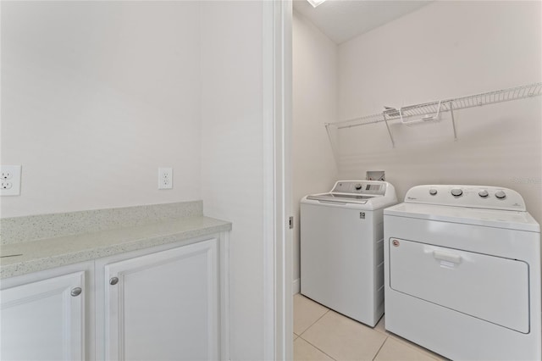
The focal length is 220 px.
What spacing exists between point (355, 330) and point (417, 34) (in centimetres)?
260

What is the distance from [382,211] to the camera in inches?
67.0

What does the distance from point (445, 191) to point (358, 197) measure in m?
0.62

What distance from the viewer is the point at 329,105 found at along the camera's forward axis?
249cm

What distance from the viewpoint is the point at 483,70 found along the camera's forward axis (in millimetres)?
1755

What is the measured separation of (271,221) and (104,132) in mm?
918

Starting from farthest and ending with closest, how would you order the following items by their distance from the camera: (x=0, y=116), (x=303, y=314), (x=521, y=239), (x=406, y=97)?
(x=406, y=97) > (x=303, y=314) > (x=521, y=239) > (x=0, y=116)

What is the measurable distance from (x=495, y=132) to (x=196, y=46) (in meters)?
2.28

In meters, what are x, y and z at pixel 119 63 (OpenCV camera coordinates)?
(-0.77, -0.59, 1.12)

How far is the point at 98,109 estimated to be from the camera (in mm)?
1055

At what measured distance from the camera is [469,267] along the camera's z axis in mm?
1213

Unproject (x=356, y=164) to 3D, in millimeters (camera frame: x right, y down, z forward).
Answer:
(946, -172, 2432)

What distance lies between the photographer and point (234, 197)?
3.77ft

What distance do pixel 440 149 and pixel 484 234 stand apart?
1030 millimetres

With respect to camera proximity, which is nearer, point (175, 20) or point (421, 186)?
point (175, 20)

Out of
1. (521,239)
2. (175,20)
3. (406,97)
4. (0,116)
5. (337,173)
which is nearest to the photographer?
(0,116)

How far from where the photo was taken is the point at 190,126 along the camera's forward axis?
1370 millimetres

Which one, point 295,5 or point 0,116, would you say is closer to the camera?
point 0,116

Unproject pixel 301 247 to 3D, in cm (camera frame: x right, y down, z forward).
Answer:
(29, 61, 204)

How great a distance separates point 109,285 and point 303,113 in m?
1.92

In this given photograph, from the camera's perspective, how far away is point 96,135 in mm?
1051

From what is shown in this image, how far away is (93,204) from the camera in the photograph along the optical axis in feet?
3.43

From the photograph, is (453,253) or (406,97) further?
(406,97)
